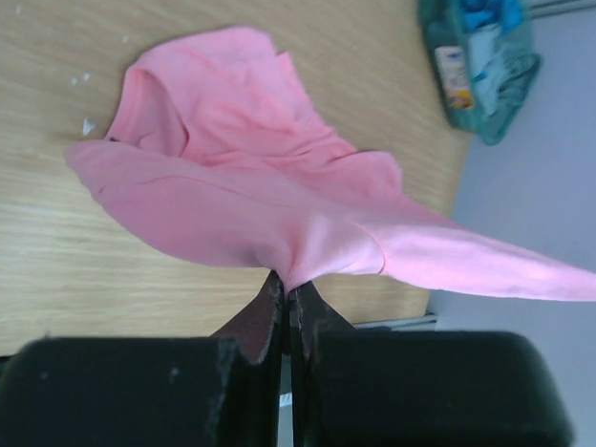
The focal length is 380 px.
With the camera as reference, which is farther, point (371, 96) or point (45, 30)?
point (371, 96)

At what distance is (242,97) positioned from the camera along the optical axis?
44.4 centimetres

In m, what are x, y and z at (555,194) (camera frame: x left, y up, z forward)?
(-0.527, 0.060, 0.760)

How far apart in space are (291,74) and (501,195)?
59.4cm

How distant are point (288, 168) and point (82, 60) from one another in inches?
10.04

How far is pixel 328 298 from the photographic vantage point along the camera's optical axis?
24.92 inches

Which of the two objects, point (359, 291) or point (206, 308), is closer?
point (206, 308)

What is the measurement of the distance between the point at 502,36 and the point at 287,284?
803mm

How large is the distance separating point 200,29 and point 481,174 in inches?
28.13

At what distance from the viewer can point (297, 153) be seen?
504 millimetres

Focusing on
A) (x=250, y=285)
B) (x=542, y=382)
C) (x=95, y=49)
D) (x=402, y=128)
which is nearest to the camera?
(x=542, y=382)

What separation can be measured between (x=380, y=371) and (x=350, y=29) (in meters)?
0.589

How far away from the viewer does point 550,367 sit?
0.726 meters

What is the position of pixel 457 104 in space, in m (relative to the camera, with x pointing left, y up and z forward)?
(-0.301, 0.224, 0.702)

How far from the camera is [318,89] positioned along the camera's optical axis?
20.58 inches

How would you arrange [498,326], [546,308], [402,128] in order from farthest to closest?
[498,326], [546,308], [402,128]

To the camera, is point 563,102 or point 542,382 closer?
point 542,382

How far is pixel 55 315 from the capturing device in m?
0.362

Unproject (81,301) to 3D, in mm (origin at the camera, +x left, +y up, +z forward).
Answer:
(219, -79, 375)

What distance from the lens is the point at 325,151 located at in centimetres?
53.8

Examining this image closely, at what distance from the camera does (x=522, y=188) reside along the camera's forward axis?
80.4 cm

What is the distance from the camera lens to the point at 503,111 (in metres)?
0.787

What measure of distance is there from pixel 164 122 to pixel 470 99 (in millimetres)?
545
